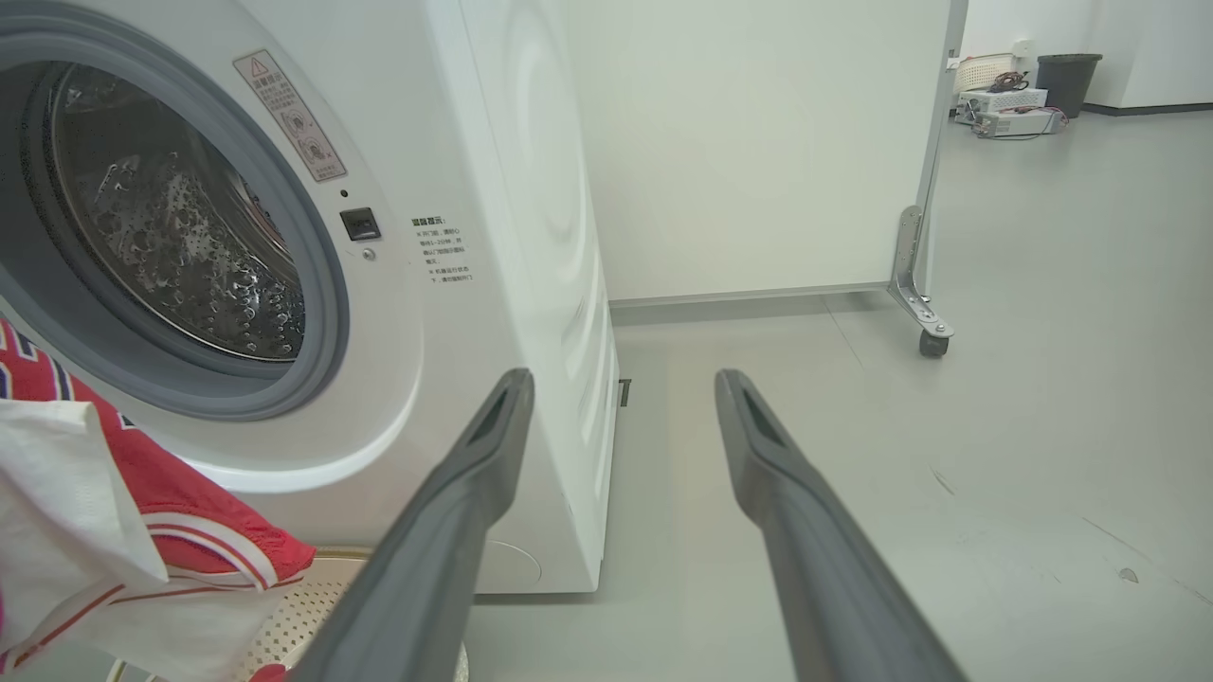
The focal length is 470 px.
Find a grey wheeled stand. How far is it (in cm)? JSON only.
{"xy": [936, 330], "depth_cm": 80.7}
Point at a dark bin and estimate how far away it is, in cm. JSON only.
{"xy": [1067, 69], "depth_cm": 194.3}
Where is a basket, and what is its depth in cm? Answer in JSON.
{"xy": [979, 69], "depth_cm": 219.6}
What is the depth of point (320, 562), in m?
0.461
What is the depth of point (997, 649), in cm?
43.4
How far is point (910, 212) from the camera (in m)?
0.833
